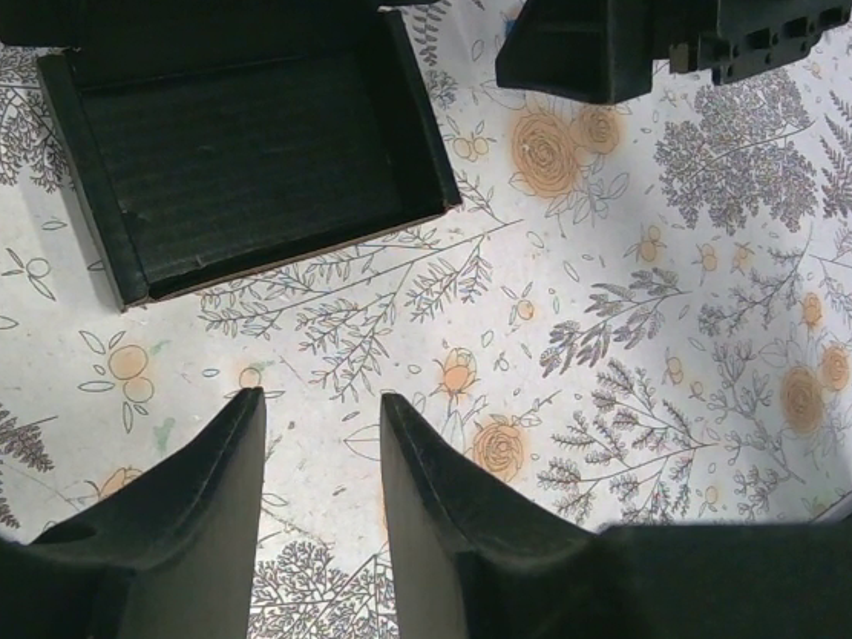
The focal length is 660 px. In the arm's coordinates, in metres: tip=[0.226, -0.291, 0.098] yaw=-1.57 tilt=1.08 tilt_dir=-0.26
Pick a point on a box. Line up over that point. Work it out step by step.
Box: at (235, 94)
Spot straight below the gripper: (216, 412)
Offset right in the image ≈ 0.002 m
Offset up in the image ≈ 0.117 m
Image right, in the arm's axes = (cos(yaw), sin(yaw)) = (cos(-1.57), sin(-1.57)) = (0.001, -1.000)
Image up, in the arm's axes = (-sin(yaw), cos(yaw)) = (1.000, 0.001)
Move = offset right * image right + offset up * image up = 0.002 * (0.001, -1.000) + 0.117 * (1.000, 0.001) = (0.117, -0.002) m
New position = tip + move = (0.226, -0.291) + (0.117, -0.002) = (0.343, -0.293) m
Length of the move = sqrt(0.117^2 + (-0.002)^2) = 0.117 m
Lined up before moving (within 0.02 m)? 0.117 >= 0.02, so no
